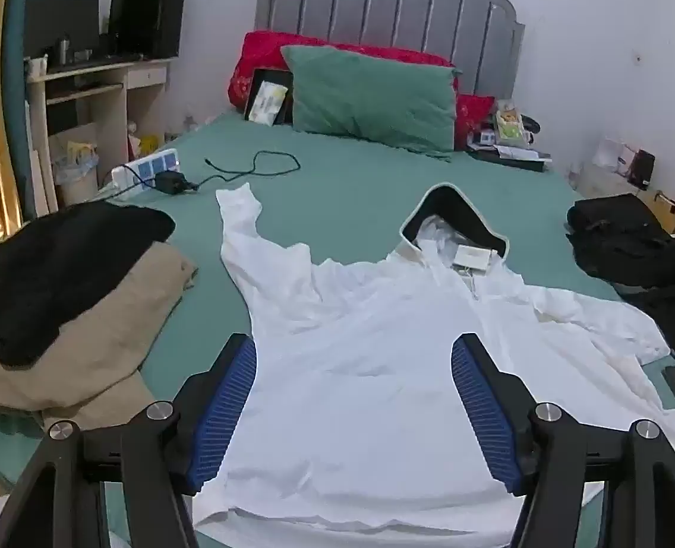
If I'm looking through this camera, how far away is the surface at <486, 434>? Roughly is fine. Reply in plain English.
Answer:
I'd say 8 centimetres.
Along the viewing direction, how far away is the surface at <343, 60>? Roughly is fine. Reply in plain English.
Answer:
Its depth is about 120 centimetres.
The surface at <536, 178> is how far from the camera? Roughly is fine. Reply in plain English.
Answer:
Depth: 123 centimetres.
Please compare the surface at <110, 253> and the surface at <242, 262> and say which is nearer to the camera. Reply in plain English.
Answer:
Closer: the surface at <110, 253>
